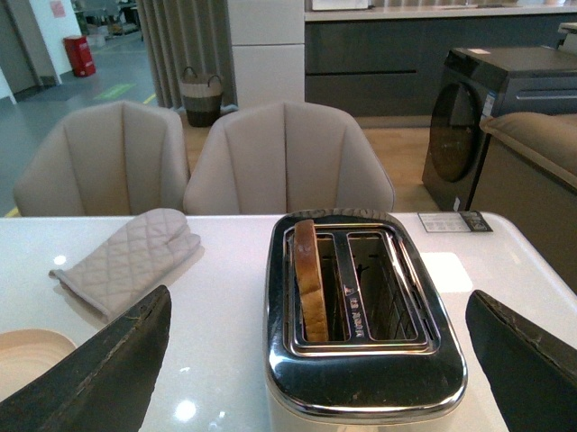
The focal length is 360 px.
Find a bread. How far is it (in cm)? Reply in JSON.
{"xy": [309, 279], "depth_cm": 29.8}
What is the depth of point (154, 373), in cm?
8.9
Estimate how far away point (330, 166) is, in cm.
90.9
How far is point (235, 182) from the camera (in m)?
0.891
